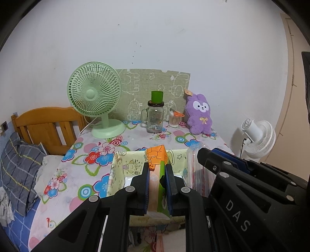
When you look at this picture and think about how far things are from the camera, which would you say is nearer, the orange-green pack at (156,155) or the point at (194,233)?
The point at (194,233) is nearer the lens.
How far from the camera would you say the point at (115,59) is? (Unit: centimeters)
Close to 48.4 centimeters.
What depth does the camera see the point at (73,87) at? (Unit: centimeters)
Roughly 33.1 centimeters from the viewpoint.
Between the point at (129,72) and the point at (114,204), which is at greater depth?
The point at (129,72) is further away.
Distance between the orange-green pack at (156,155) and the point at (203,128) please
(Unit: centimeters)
~49.9 centimeters
